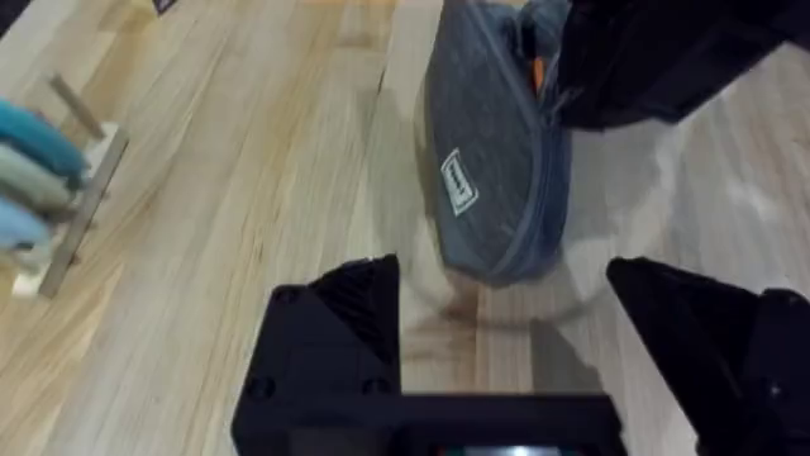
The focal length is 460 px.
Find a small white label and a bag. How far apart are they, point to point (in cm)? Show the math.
Small white label: at (462, 191), depth ≈ 28.6 cm
Bag: at (499, 143), depth ≈ 26.3 cm
Gap across the image ≈ 3.1 cm
Depth gap = 28.6 - 26.3 = 2.3 cm
Total distance = sqrt(gap across the image^2 + depth gap^2) = sqrt(3.1^2 + 2.3^2) = 3.9 cm
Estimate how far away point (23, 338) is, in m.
0.270
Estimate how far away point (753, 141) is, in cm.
38.0
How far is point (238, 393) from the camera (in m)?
0.264
